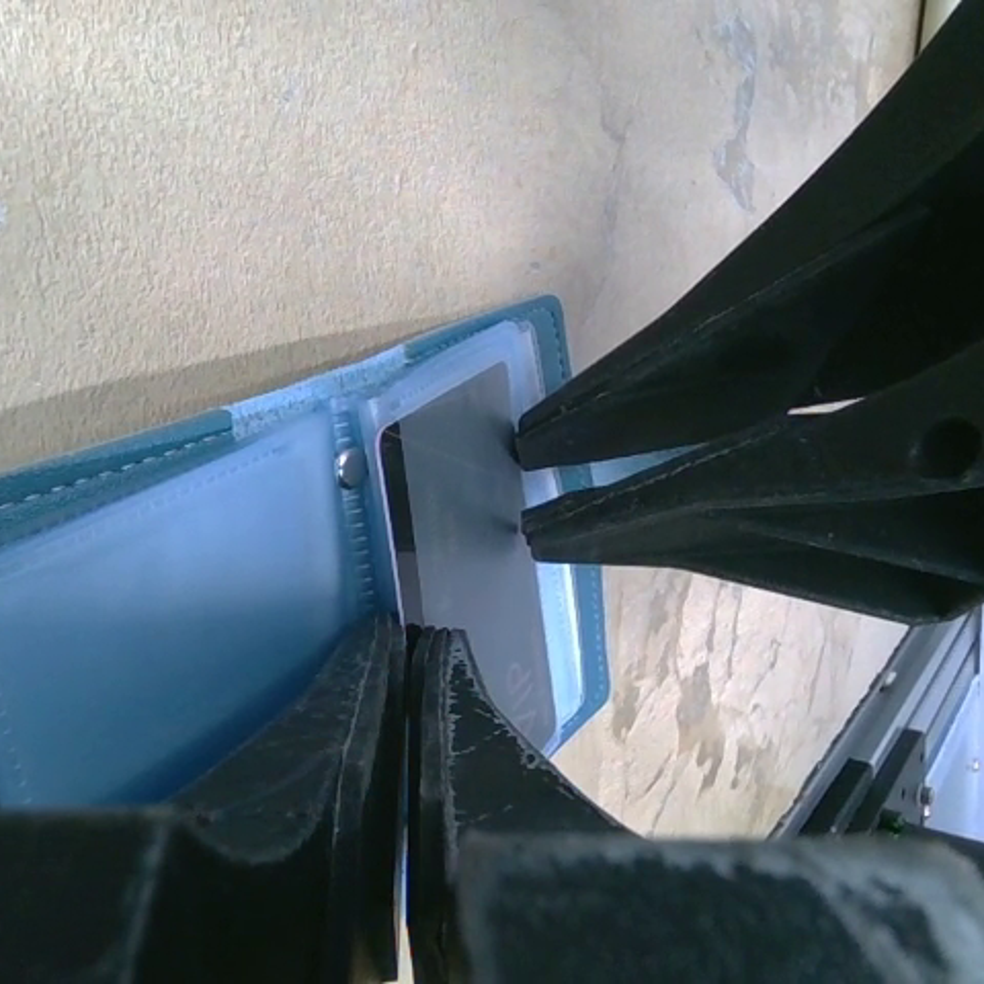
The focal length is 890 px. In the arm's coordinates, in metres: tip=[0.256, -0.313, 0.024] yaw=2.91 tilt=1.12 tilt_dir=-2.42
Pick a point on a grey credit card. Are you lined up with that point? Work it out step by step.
Grey credit card: pixel (456, 493)
Going straight down, the gripper lands at: (346, 631)
Gap right in the picture ≈ 0.015 m
Gap up in the picture ≈ 0.024 m
Picture right, in the arm's axes = (cos(yaw), sin(yaw)) = (cos(2.91), sin(2.91)) = (-0.973, 0.230)
Picture up, in the arm's axes = (-sin(yaw), cos(yaw)) = (-0.230, -0.973)
Move = gap right × picture right + gap up × picture up = 0.015 × (-0.973, 0.230) + 0.024 × (-0.230, -0.973) = (-0.020, -0.020) m
Goal = tip + move = (0.256, -0.313) + (-0.020, -0.020) = (0.236, -0.333) m
Distance to move = √((-0.020)² + (-0.020)²) = 0.028 m
Lined up (within 0.02 m)? 0.028 ≥ 0.02, so no
